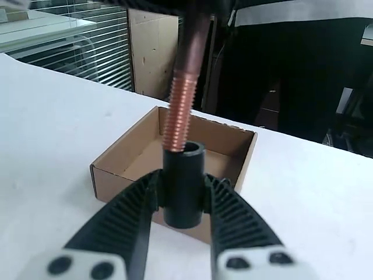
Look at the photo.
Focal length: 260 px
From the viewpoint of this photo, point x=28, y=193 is 11.6 inches away.
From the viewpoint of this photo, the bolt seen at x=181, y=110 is 4.7 inches away.
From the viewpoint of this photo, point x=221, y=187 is 4.8 inches away.
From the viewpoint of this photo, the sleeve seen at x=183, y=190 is 5.0 inches away.
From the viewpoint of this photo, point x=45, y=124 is 16.2 inches away.
